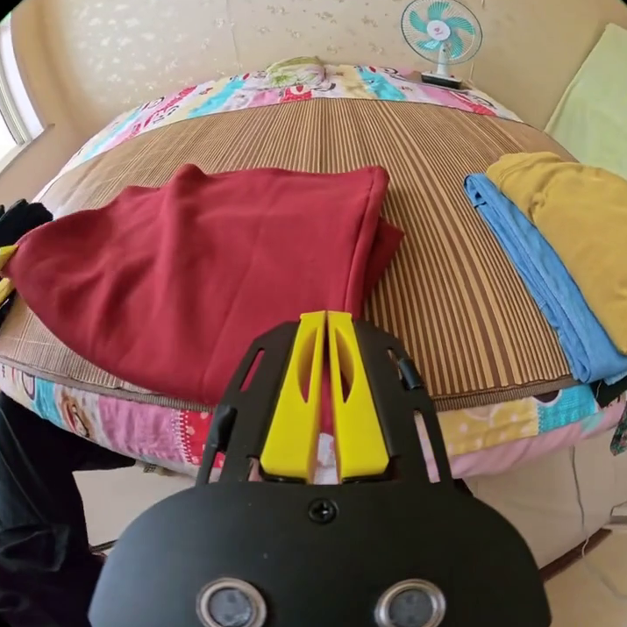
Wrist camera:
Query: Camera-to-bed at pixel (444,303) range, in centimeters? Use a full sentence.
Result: The distance from the camera to the bed at pixel (444,303) is 25.1 cm.
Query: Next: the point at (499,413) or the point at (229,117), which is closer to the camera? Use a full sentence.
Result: Of the point at (499,413) and the point at (229,117), the one in front from the camera's view is the point at (499,413).
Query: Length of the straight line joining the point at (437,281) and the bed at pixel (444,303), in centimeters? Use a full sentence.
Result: The straight-line distance between the point at (437,281) and the bed at pixel (444,303) is 3.2 cm.
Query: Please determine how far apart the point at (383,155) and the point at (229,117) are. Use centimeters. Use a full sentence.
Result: The real-world distance between the point at (383,155) and the point at (229,117) is approximately 56.6 cm.
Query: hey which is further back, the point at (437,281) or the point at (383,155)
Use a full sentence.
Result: Of the point at (437,281) and the point at (383,155), the one with the larger depth is the point at (383,155).
